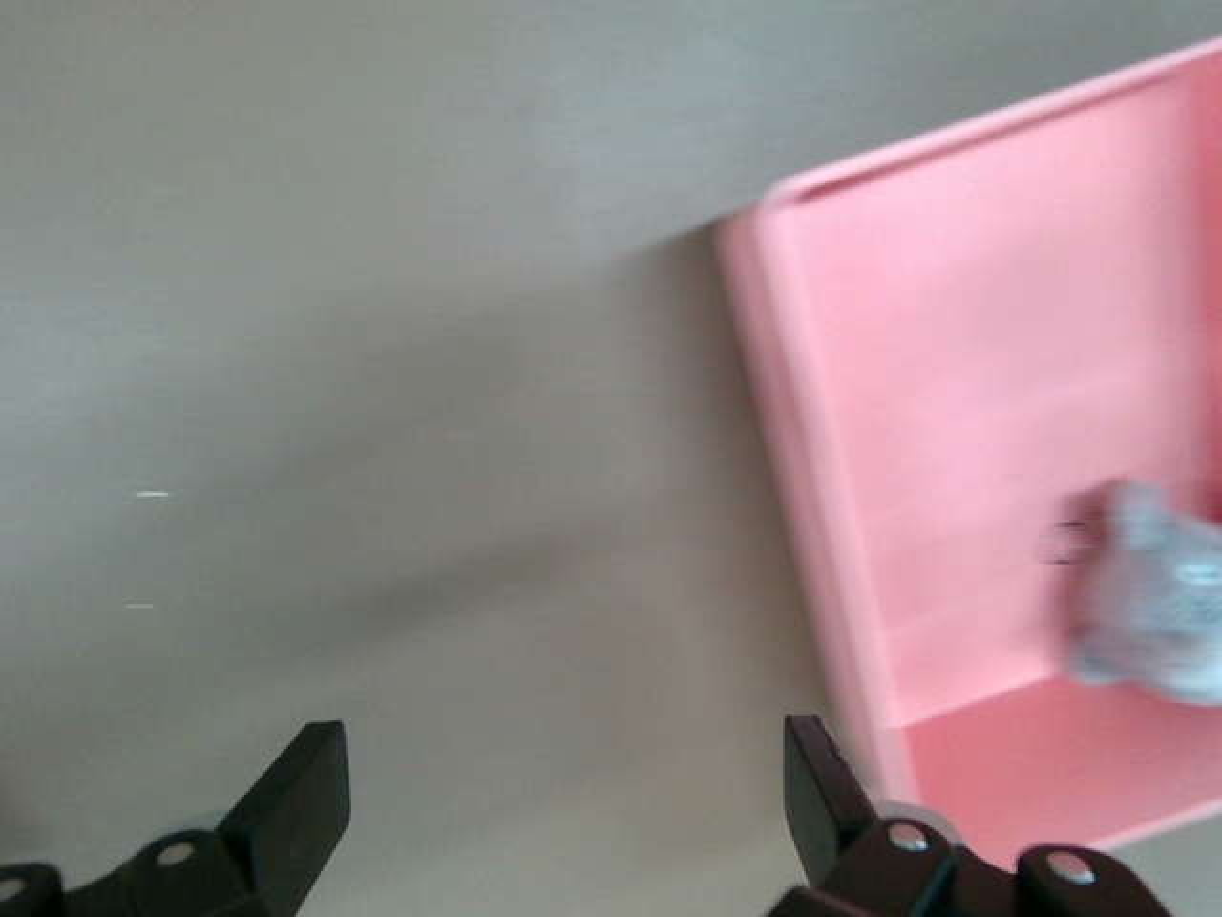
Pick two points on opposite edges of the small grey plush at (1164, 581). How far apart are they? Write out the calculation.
True span: about 8.4 cm
Edges: (1144, 686), (1177, 516)
Span in the image = sqrt((1177 - 1144)^2 + (686 - 516)^2) = 173 px
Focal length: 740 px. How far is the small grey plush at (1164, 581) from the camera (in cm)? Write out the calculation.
Distance = focal length * true span / span in the image = 740 * 8.4 / 173 = 35.9 cm
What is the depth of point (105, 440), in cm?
32.7
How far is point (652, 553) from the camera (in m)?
0.372
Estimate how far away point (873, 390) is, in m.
0.361
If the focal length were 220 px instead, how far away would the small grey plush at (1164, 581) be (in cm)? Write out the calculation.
Distance = focal length * true span / span in the image = 220 * 8.4 / 173 = 10.7 cm
